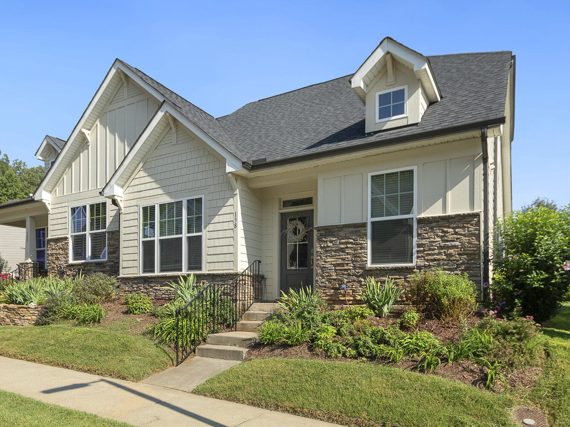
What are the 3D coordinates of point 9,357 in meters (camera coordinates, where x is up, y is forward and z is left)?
(-2.91, 8.72, 5.56)

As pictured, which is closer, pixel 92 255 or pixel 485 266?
pixel 485 266

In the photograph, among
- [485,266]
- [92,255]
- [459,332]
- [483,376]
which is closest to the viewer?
[483,376]

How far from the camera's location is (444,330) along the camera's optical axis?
6.94 m

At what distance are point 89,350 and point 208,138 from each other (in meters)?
5.36

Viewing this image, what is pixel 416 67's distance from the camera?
29.1 ft

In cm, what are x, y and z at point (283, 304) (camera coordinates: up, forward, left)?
(-177, 836, 3)

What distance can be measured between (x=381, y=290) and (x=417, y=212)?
5.56 feet

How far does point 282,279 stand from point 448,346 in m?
5.49

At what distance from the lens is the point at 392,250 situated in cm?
881

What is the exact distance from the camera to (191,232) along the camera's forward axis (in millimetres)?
11225

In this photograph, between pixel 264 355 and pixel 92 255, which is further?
pixel 92 255

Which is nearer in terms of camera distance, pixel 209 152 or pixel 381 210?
pixel 381 210

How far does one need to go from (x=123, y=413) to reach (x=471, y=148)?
727 cm

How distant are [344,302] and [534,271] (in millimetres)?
3606

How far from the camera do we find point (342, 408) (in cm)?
526

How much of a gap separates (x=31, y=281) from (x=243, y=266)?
642 centimetres

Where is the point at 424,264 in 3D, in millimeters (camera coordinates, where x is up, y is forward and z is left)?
(-983, 8368, -2704)

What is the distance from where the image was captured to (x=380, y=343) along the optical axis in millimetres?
6688

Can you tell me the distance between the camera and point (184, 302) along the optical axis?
9310 millimetres

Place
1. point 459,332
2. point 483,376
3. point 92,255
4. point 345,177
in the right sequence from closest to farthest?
point 483,376
point 459,332
point 345,177
point 92,255

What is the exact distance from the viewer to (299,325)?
748cm

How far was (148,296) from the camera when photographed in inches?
458
